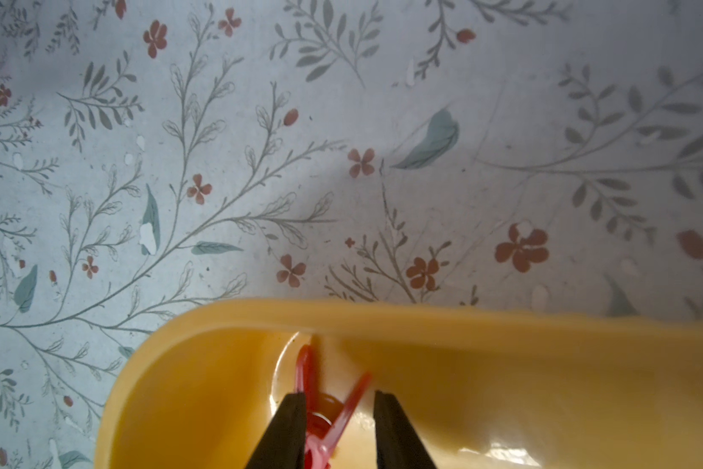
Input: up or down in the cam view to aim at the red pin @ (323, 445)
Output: down
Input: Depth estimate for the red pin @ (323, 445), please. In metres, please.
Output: 0.116
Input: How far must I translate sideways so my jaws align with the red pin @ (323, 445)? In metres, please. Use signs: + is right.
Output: -0.007
